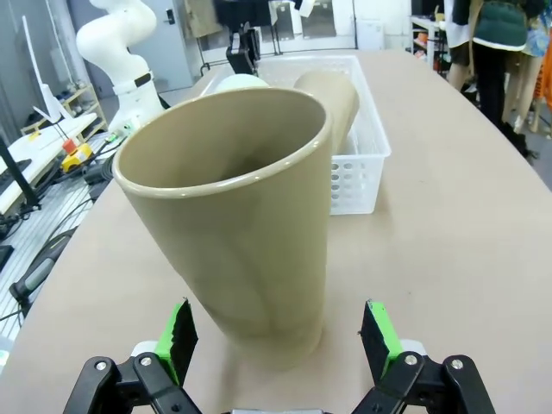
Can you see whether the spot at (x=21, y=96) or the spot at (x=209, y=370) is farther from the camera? spot at (x=21, y=96)
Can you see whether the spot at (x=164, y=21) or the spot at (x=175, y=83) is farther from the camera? spot at (x=175, y=83)
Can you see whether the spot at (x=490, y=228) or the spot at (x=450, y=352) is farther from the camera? spot at (x=490, y=228)
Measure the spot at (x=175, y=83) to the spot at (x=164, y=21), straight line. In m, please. 0.80
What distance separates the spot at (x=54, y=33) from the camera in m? 2.20
